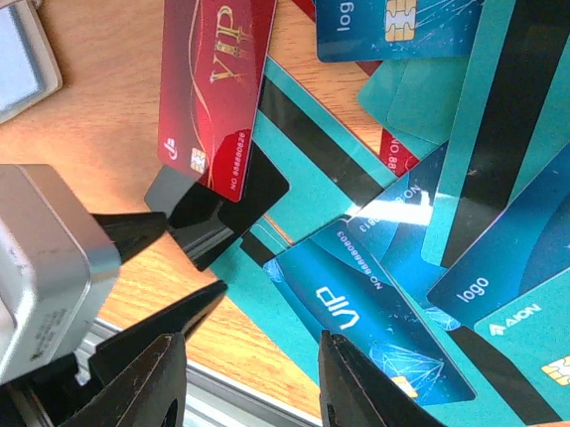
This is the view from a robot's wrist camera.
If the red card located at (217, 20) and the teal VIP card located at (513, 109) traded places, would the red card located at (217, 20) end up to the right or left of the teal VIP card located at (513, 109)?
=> right
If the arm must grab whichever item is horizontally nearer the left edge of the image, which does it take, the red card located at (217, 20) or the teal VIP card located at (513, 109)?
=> the red card
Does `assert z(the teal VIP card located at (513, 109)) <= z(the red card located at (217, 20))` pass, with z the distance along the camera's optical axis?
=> yes
